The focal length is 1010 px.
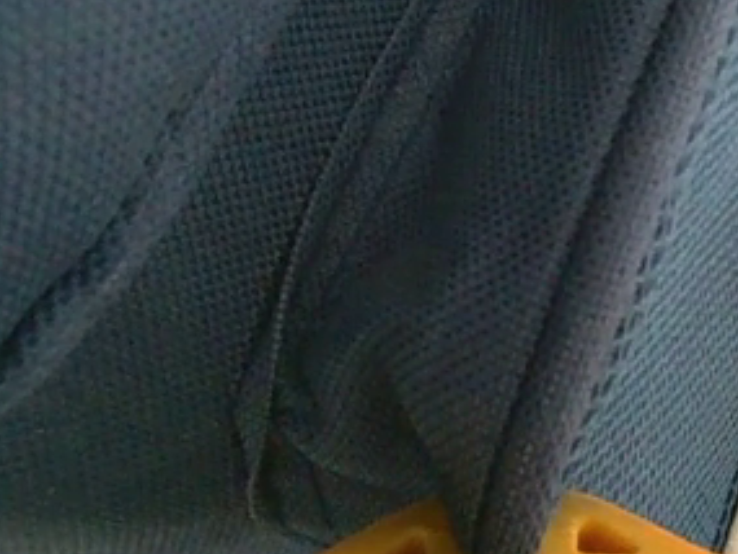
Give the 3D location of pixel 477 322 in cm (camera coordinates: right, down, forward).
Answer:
(0.8, 0.3, 7.8)

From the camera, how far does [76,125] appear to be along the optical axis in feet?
0.223

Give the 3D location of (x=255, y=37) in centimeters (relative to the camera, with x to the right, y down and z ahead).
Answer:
(-0.8, -1.8, 7.5)

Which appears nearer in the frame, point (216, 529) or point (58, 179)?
point (58, 179)

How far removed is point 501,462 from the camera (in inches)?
2.92

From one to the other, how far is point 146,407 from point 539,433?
1.40 inches

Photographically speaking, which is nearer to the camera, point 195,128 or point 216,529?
point 195,128

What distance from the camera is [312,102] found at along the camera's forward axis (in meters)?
0.084

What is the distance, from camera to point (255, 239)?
0.287 feet

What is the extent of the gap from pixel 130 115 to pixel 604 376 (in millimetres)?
39

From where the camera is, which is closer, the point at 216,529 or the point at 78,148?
the point at 78,148

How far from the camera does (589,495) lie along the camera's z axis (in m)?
0.085

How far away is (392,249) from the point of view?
0.087 meters

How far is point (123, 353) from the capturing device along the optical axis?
86 mm

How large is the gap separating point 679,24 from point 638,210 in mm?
14

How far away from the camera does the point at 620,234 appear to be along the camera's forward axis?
2.80 inches

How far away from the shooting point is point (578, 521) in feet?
0.275

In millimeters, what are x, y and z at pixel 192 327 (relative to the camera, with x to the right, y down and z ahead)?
(-15, 4, 89)

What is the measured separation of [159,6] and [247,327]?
0.033m

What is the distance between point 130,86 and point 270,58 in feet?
0.050

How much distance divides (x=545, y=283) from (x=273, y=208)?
0.025m
